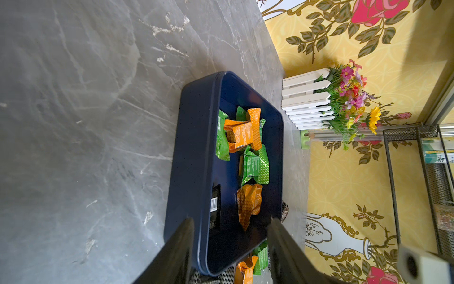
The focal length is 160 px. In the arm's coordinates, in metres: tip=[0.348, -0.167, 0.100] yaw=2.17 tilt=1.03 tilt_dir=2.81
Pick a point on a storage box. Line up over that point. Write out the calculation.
Storage box: pixel (194, 160)
Where the gripper would land: (148, 198)
Error right in the image: about 0.027 m
Error up in the image: about 0.035 m
Image right, in the arm's axes = (cos(yaw), sin(yaw)) = (cos(2.17), sin(2.17)) = (-0.564, 0.826)
Image up, in the arm's axes = (-sin(yaw), cos(yaw)) = (-0.826, -0.564)
Move = error right * image right + error up * image up = 0.027 * (-0.564, 0.826) + 0.035 * (-0.826, -0.564) = (-0.044, 0.003) m
Goal = tip + move = (0.348, -0.167) + (-0.044, 0.003) = (0.304, -0.164) m
Length of the move = sqrt((-0.044)^2 + 0.003^2) = 0.044 m
Lined up already (within 0.02 m)? 0.044 >= 0.02, so no
